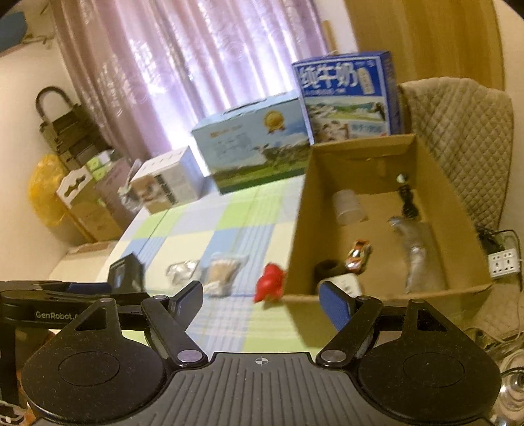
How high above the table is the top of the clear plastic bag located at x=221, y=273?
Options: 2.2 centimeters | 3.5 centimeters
2.2 centimeters
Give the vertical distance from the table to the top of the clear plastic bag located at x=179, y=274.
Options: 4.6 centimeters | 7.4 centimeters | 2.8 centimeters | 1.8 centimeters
2.8 centimeters
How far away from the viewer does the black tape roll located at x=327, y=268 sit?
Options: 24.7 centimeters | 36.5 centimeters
36.5 centimeters
